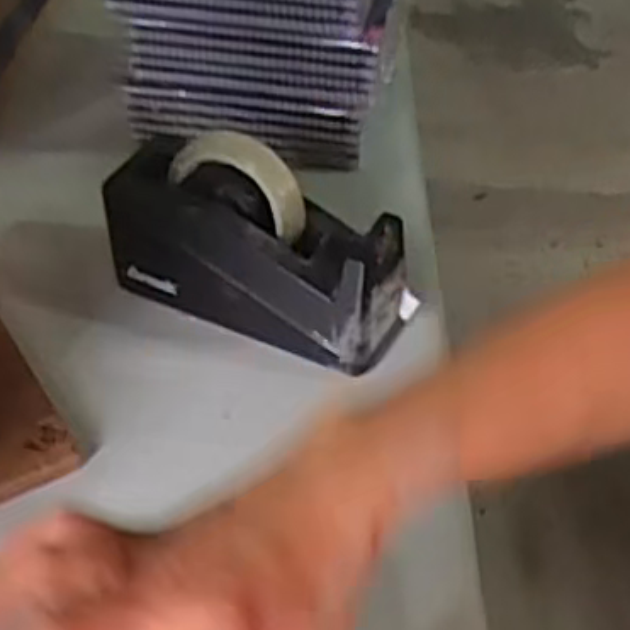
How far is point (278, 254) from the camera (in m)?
0.634
